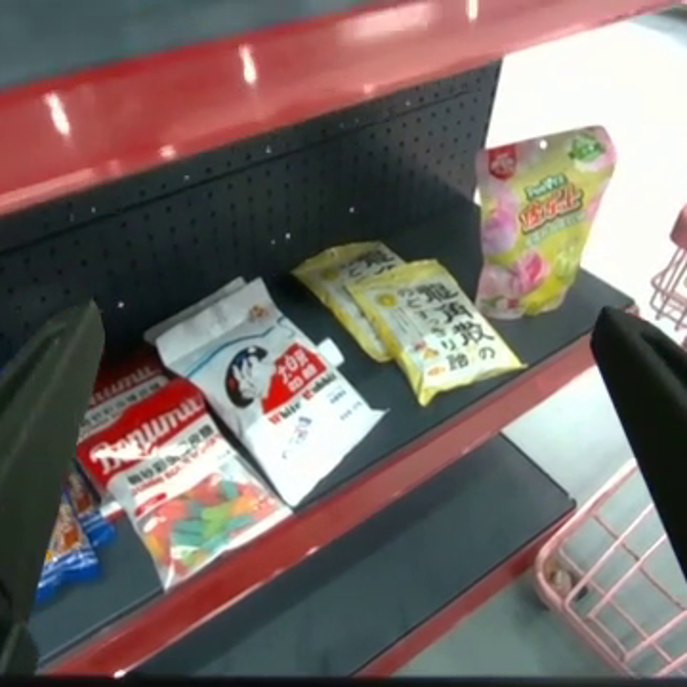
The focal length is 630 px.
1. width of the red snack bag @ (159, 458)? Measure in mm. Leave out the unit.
107
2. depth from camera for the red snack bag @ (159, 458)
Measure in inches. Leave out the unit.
22
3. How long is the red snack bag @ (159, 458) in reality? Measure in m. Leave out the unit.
0.16
